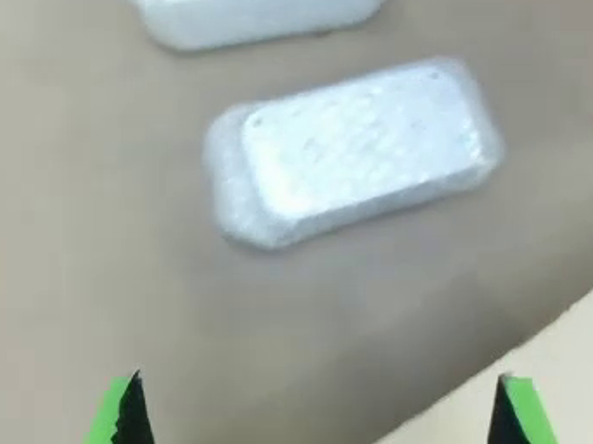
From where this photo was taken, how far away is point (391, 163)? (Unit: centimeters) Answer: 35.4 centimeters.
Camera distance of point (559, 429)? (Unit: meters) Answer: I'd say 0.264 meters.
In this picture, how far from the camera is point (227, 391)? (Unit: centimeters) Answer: Point (227, 391) sits about 37.9 centimeters away.
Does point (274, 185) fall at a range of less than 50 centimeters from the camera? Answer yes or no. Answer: yes
